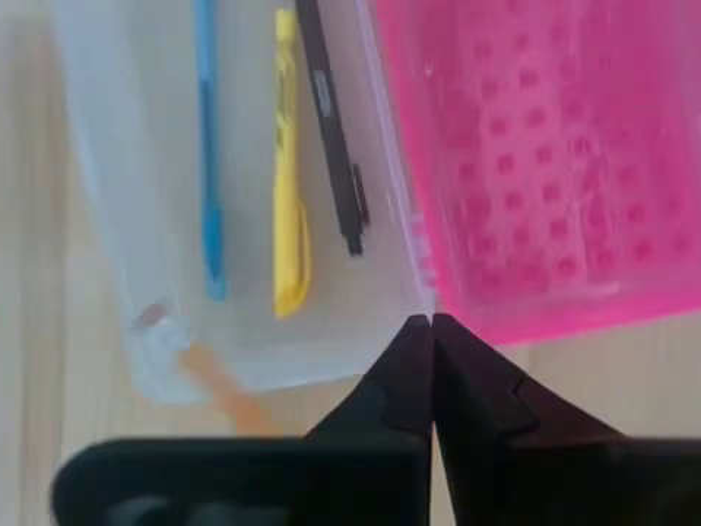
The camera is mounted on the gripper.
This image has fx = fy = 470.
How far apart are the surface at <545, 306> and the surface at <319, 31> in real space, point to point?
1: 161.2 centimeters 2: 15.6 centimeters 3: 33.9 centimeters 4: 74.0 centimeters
2

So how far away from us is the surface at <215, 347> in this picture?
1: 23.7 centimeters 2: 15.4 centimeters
1

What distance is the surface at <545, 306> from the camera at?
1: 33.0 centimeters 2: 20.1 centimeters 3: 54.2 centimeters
2

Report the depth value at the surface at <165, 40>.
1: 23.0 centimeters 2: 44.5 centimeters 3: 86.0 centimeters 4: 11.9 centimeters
1

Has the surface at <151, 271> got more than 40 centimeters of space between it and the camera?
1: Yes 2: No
2

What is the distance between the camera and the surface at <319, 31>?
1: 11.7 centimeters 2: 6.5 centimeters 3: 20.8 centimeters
3

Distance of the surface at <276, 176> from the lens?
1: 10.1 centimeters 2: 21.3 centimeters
2

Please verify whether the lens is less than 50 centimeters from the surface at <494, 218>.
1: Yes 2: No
1

